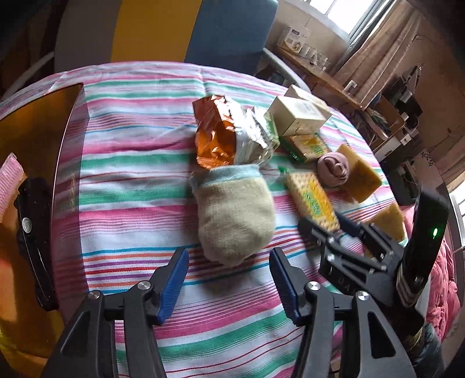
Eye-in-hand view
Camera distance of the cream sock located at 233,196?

Close to 13.0 centimetres.

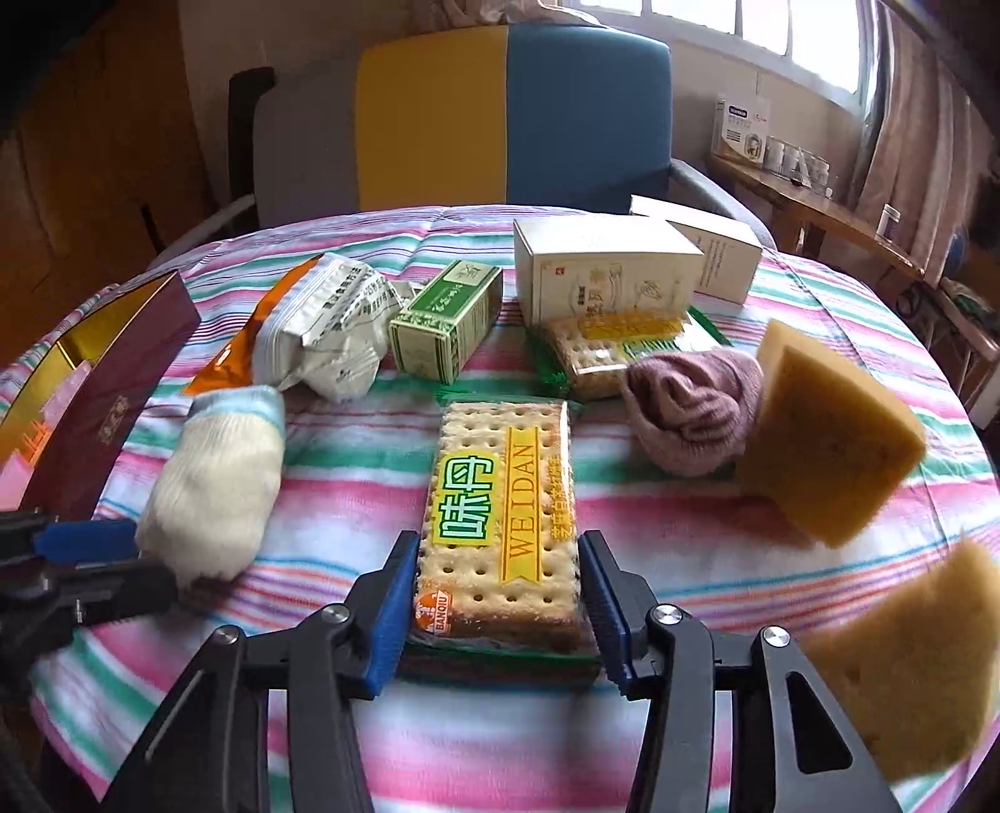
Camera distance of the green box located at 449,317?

Close to 16.7 centimetres.

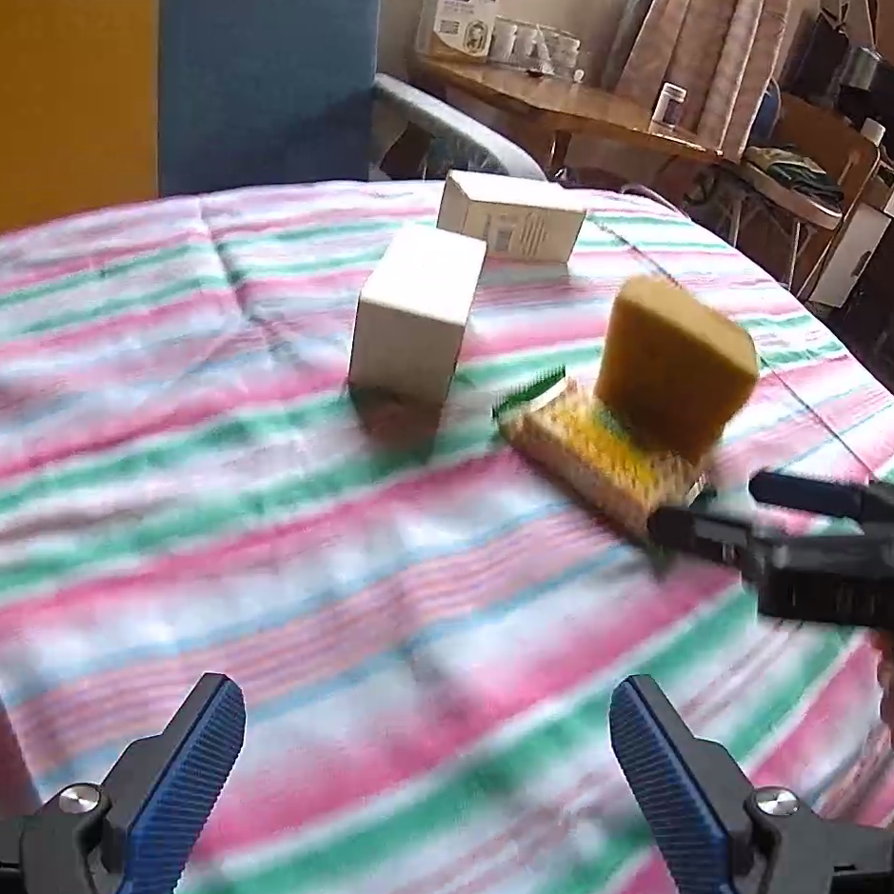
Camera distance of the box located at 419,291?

Close to 26.3 centimetres.

